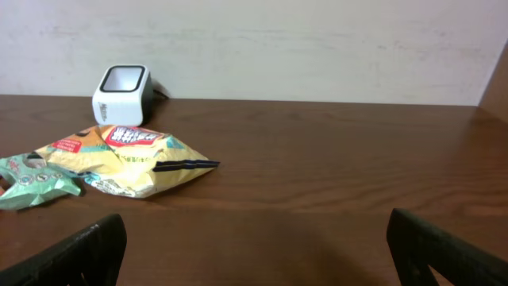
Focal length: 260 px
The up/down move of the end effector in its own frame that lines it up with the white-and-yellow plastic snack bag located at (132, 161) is 8.7 cm down.
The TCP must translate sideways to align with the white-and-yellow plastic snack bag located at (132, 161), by 15.2 cm to the left.
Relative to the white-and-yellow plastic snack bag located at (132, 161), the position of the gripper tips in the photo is lower.
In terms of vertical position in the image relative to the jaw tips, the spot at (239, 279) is further down.
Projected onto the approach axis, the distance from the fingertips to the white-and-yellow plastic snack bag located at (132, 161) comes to 21.4 cm.
